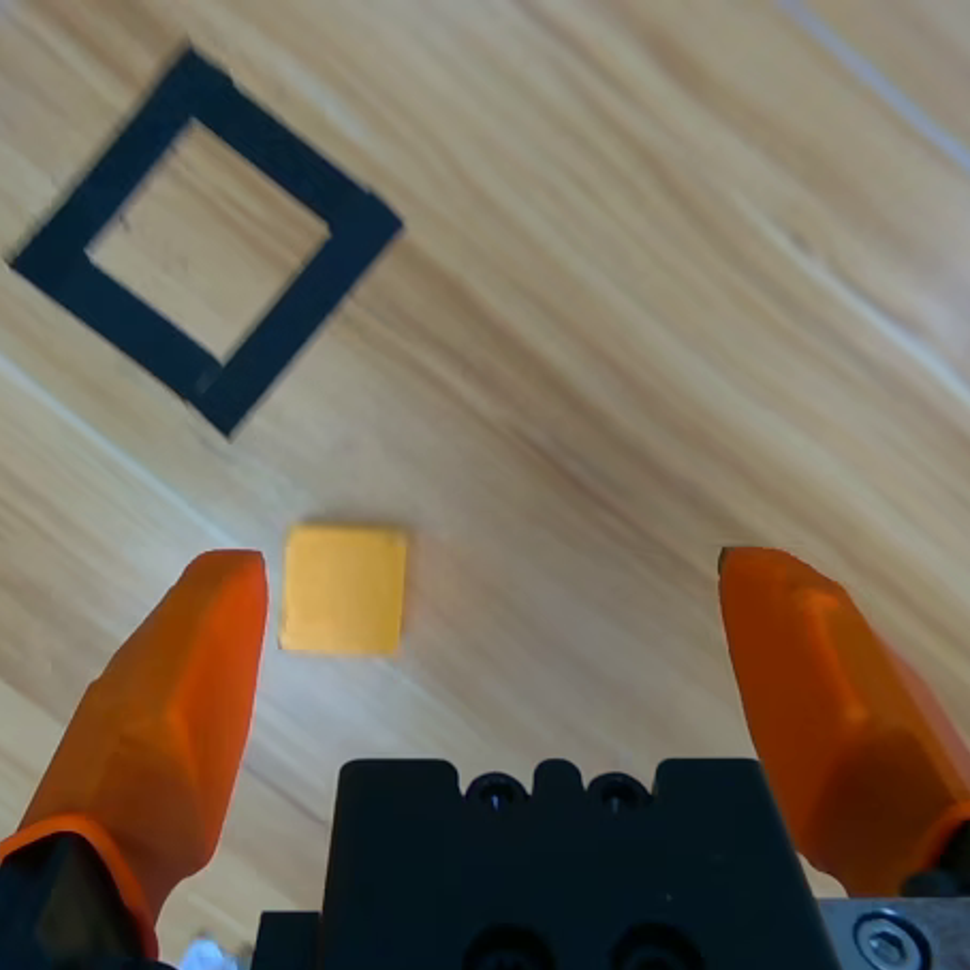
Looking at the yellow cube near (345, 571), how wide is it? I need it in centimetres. Around 3.7 centimetres.
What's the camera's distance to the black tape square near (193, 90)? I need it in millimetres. Around 300 millimetres.
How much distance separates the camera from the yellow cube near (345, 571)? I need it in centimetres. Around 26.8 centimetres.
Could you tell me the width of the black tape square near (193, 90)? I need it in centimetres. Around 9.9 centimetres.
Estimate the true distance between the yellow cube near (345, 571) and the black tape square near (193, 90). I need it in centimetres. Around 18.5 centimetres.
